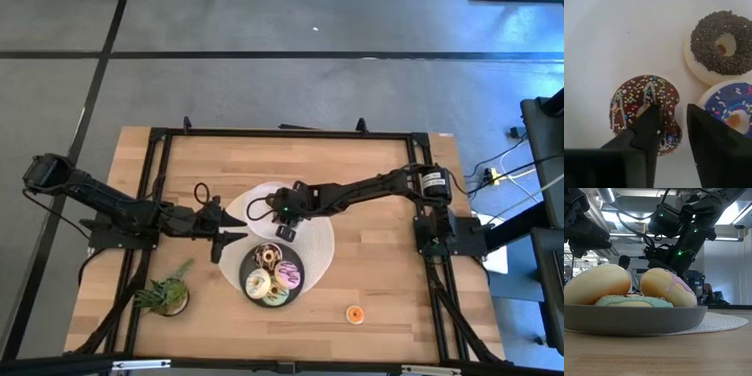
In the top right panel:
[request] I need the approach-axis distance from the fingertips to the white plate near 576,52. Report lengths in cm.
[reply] It's 2.4 centimetres.
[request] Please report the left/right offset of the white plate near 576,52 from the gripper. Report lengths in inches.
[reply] 2.5 inches to the left or so.
